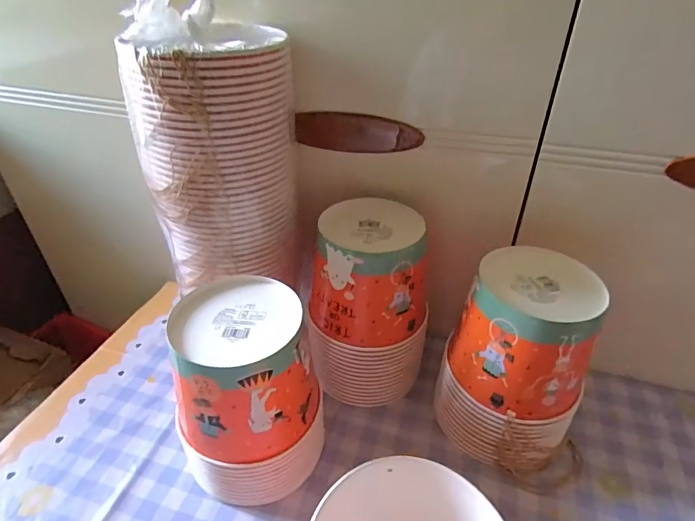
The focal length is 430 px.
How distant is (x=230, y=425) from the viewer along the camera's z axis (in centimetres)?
41.8

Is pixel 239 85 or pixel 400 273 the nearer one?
pixel 239 85

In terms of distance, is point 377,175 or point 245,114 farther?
point 377,175

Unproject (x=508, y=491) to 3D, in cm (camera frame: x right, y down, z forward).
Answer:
(18.7, 27.0, 50.5)

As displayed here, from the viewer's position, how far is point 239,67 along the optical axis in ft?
1.35

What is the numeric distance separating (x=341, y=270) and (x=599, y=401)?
1.378 ft

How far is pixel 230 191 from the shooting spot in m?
0.46

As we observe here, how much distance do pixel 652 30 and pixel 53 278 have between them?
133.6 cm

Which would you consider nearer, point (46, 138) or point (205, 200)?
point (205, 200)

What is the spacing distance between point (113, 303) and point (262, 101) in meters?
0.97

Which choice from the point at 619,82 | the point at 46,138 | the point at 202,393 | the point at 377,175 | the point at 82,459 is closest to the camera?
the point at 202,393

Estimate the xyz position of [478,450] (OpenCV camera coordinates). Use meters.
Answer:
(0.157, 0.229, 0.521)

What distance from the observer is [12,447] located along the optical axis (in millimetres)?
545

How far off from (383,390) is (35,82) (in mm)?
1058

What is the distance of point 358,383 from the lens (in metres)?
0.58

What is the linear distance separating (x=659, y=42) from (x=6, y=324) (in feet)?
4.64

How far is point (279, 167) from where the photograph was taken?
0.49 metres

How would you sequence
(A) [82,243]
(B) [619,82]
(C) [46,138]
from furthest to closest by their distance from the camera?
(A) [82,243] > (C) [46,138] > (B) [619,82]

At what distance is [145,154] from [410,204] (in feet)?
1.35

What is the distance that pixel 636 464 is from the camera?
1.775ft

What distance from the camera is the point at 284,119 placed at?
0.47 m

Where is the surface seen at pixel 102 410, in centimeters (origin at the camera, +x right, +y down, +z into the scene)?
(-33.9, 20.7, 59.8)

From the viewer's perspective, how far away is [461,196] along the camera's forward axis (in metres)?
0.72
